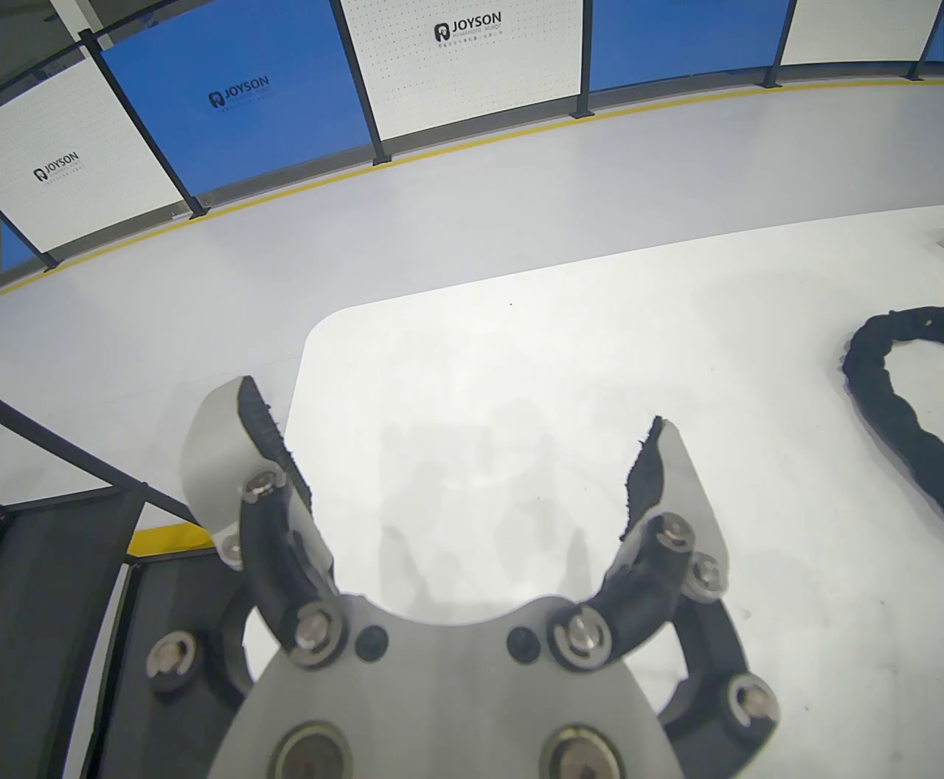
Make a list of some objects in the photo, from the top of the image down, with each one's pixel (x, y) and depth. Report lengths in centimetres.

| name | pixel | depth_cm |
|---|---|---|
| blue partition panel | [634, 41] | 210.0 |
| white partition panel | [424, 66] | 213.6 |
| blue partition panel | [230, 91] | 217.1 |

